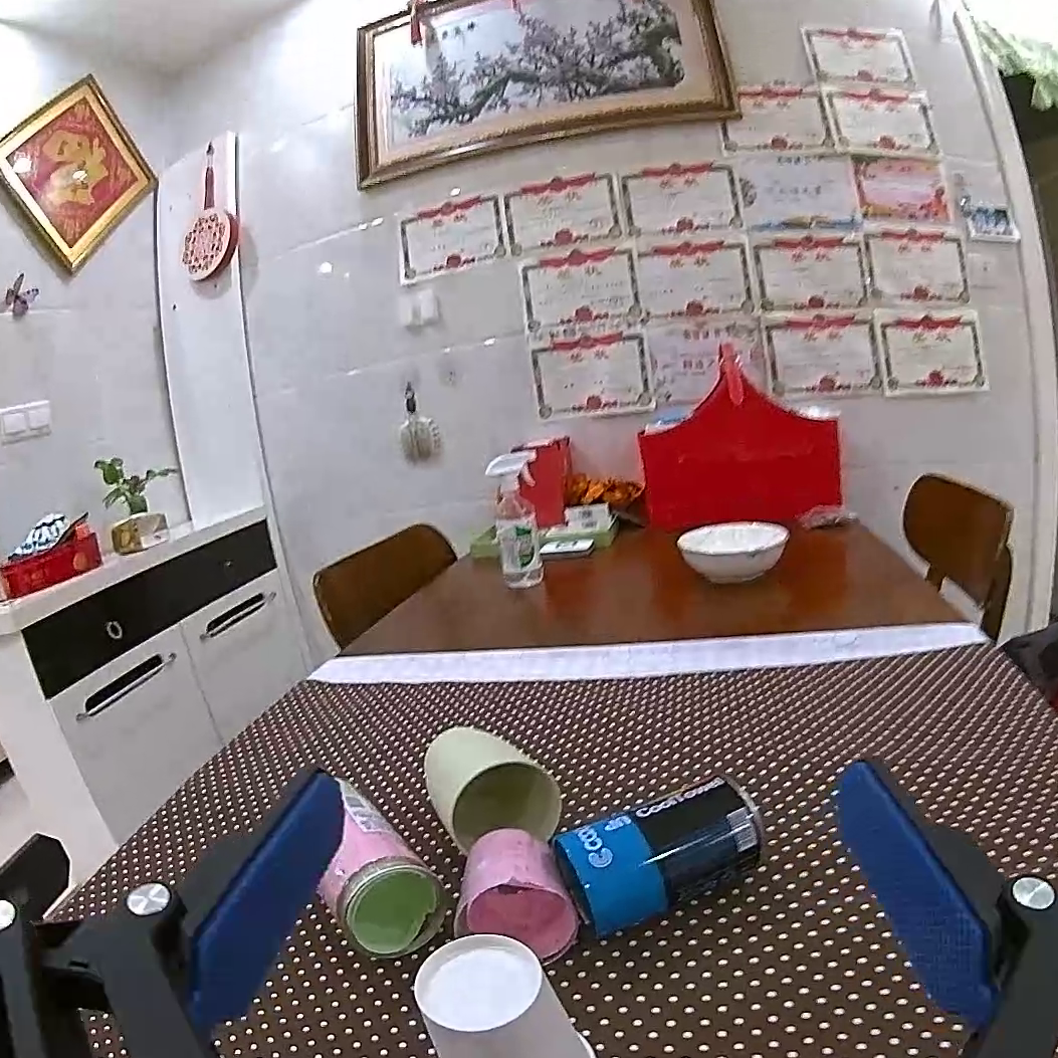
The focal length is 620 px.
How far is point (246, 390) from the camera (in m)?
1.503
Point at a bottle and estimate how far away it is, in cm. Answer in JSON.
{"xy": [516, 517], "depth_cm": 103.0}
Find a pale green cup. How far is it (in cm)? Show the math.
Position in the image: (483, 786)
Edges: (430, 794), (551, 775)
Apparent span = sqrt((551 - 430)**2 + (794 - 775)**2) = 122 px
True span ~ 8.5 cm
Distance from the camera = focal length * true span / apparent span = 620 * 8.5 / 122 = 43.2 cm
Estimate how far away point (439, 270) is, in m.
1.354
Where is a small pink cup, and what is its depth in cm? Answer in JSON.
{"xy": [511, 894], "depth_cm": 30.4}
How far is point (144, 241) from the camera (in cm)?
130.6
